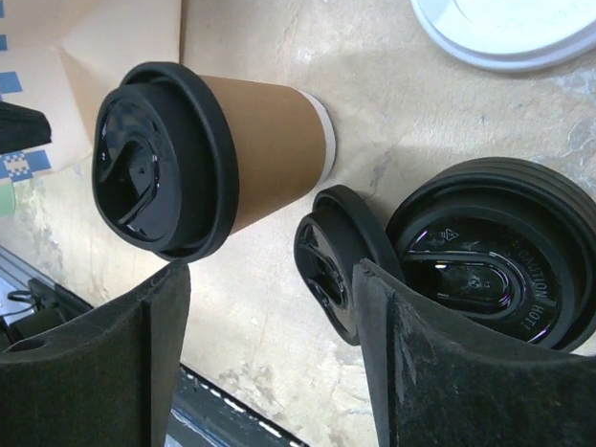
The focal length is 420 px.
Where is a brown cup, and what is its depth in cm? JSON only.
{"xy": [215, 149], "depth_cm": 16.0}
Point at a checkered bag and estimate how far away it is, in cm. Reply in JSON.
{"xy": [35, 47], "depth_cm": 24.7}
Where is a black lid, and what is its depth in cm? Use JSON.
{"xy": [165, 157], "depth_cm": 16.2}
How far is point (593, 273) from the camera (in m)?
0.149
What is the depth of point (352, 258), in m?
0.180
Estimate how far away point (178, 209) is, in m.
0.164
